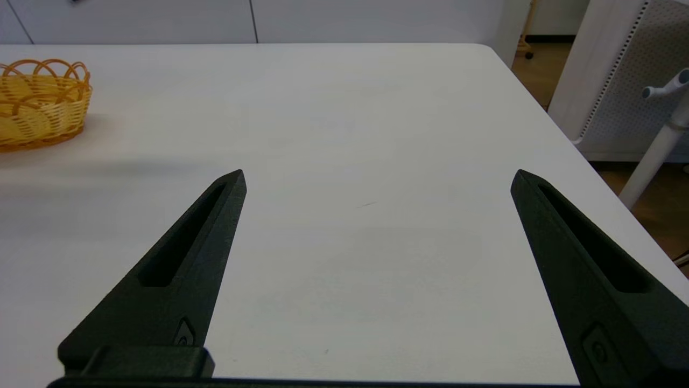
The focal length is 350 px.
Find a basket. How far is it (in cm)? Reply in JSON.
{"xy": [37, 102], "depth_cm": 36.4}
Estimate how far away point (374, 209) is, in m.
0.332
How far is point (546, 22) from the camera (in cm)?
258.8
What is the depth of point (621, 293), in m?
0.080
